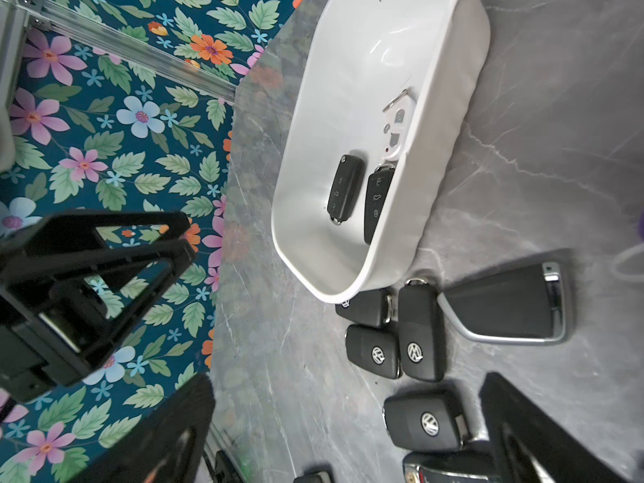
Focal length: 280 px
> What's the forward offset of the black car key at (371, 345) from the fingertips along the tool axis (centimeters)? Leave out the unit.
10.4
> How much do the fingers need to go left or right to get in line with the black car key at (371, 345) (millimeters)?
right: 28
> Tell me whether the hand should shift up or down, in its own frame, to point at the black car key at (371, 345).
down
